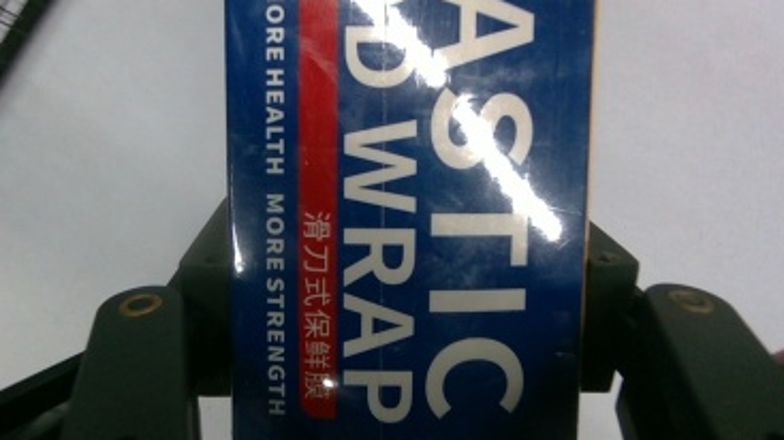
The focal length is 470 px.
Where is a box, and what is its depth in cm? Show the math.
Pixel: (413, 195)
Opposite edges: (229, 205), (586, 205)
Size in the image = 586 - 229 = 357 px
Real size ≈ 5.0 cm
Depth = focal length · real size / size in the image = 470 · 5.0 / 357 = 6.6 cm
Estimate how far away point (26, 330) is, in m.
0.186
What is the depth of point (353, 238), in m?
0.065
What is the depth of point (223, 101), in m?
0.187
